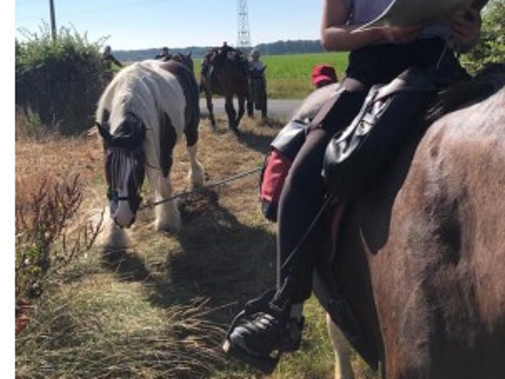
Which one's further back, the piebald horse located at (147, 141) or the woman riding horse located at (369, 50)? Return JSON. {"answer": "piebald horse"}
Camera-wise, the horse fly mask located at (124, 167) or pixel (445, 319), which is closer? Return JSON. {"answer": "pixel (445, 319)"}
From the camera, how far is the black saddle bag located at (375, 134)? (in meters) Return JSON. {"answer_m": 1.56}
